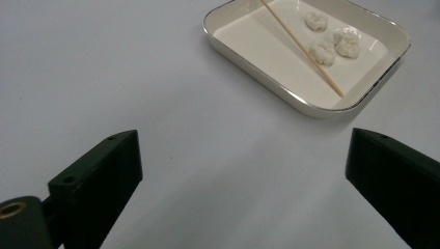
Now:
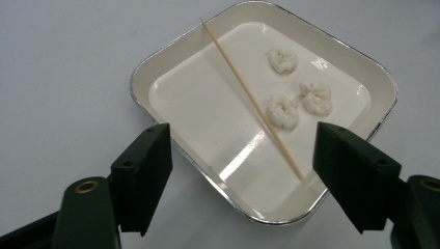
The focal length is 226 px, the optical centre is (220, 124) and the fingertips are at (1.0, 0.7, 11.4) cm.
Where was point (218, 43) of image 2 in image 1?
[268, 5]
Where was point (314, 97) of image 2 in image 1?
[346, 43]
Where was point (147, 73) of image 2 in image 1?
[214, 20]
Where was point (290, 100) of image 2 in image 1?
[328, 43]
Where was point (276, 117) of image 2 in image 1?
[319, 53]
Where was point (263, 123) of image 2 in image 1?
[307, 60]
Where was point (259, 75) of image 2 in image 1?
[299, 31]
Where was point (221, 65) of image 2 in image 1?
[268, 23]
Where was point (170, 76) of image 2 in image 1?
[229, 27]
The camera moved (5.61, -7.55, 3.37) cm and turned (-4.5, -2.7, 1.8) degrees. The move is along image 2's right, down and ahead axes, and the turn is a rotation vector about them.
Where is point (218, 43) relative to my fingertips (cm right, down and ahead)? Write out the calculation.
In image 1: (268, 5)
Lens distortion: small
Corrected for the turn = (268, 5) rotated by (4.5, 2.7, -1.8) degrees = (278, -22)
Disparity in y = -22 - 43 = -65 px
Pixels from centre = -22 - 124 = -146 px
Depth = (focal length · move down - pixels from centre · move ahead) / disparity = (226 · (-7.55) - (-146) · 3.37) / (-65) = (-1706.3 - (-492.02)) / (-65) = -1214.28 / (-65) = 18.7 cm
Right of the camera = (x - centre x) · depth / focal length = (218 - 220) · 18.7 / 226 = -0.2 cm
Down from the camera = (y - centre y) · depth / focal length = (43 - 124) · 18.7 / 226 = -6.7 cm
From the fingertips = (right, down, depth) - fingertips = (-0.2, -6.7, 18.7) - (1.0, 0.7, 11.4) = (-1.2, -7.4, 7.3) cm
Between the fingers? no
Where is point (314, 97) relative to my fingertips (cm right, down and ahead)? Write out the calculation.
In image 1: (346, 43)
Lens distortion: small
Corrected for the turn = (346, 43) rotated by (4.5, 2.7, -1.8) degrees = (362, 15)
Disparity in y = 15 - 97 = -82 px
Pixels from centre = 15 - 124 = -109 px
Depth = (focal length · move down - pixels from centre · move ahead) / disparity = (226 · (-7.55) - (-109) · 3.37) / (-82) = (-1706.3 - (-367.33)) / (-82) = -1338.97 / (-82) = 16.3 cm
Right of the camera = (x - centre x) · depth / focal length = (314 - 220) · 16.3 / 226 = 6.8 cm
Down from the camera = (y - centre y) · depth / focal length = (97 - 124) · 16.3 / 226 = -1.9 cm
From the fingertips = (right, down, depth) - fingertips = (6.8, -1.9, 16.3) - (1.0, 0.7, 11.4) = (5.8, -2.6, 4.9) cm
Between the fingers? no
